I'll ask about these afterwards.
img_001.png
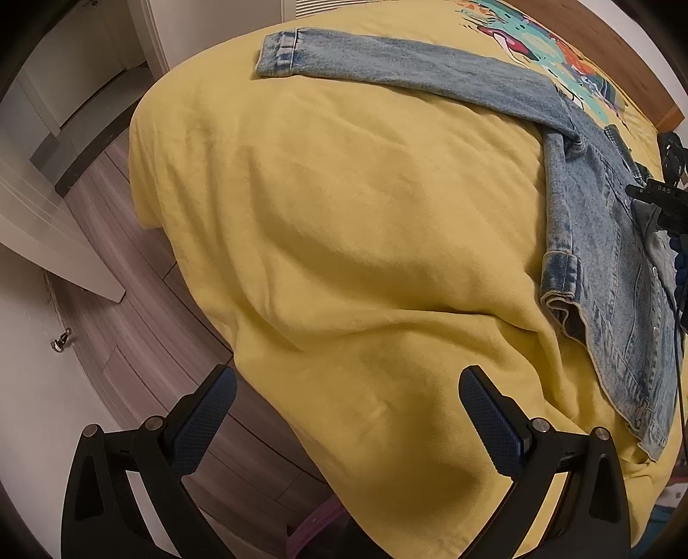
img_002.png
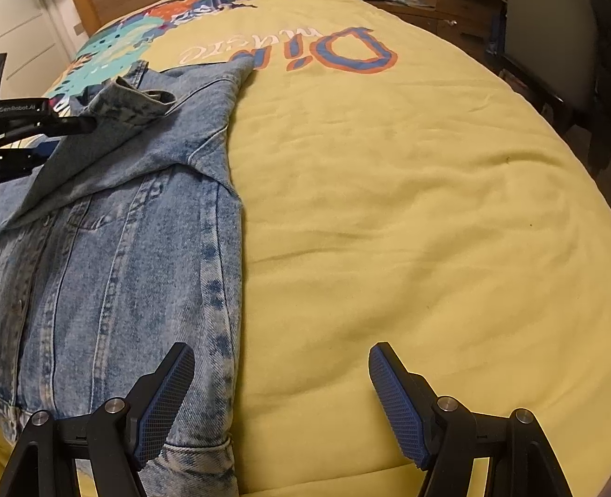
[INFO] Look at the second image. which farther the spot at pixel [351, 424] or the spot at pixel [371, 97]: The spot at pixel [371, 97].
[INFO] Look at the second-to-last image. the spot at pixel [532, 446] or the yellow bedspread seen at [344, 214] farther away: The yellow bedspread seen at [344, 214].
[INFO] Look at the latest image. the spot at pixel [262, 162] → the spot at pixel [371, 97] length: 5.8 inches.
